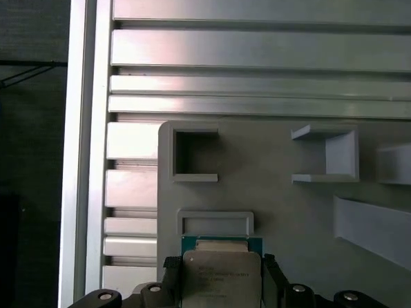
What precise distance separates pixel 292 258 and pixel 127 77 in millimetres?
200

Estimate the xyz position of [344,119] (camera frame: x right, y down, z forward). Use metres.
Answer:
(0.116, -0.028, 0.228)

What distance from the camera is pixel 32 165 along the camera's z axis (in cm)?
107.0

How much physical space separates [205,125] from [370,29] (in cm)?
17.2

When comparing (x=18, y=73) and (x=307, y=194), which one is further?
(x=18, y=73)

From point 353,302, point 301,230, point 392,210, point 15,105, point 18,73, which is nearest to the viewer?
point 353,302

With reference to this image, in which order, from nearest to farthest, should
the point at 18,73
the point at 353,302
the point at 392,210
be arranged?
the point at 353,302
the point at 392,210
the point at 18,73

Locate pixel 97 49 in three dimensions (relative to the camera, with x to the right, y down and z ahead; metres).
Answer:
(-0.092, -0.090, 0.233)

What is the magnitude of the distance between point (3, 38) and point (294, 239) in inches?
54.84

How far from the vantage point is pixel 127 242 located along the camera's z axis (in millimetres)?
224

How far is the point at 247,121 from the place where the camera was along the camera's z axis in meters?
0.22

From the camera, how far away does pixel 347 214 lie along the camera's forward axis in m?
0.20

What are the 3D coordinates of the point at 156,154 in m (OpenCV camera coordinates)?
(-0.041, 0.000, 0.228)

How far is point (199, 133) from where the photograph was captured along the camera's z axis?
0.20m

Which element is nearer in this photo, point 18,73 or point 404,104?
point 404,104

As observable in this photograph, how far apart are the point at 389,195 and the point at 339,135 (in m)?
0.07

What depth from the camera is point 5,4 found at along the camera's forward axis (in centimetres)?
113.6

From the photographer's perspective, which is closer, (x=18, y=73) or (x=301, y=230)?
(x=301, y=230)

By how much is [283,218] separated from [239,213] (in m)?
0.04

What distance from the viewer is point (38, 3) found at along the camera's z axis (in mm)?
1134

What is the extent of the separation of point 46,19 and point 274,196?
4.253 feet

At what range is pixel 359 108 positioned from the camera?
22.7cm

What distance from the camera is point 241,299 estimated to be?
144 millimetres
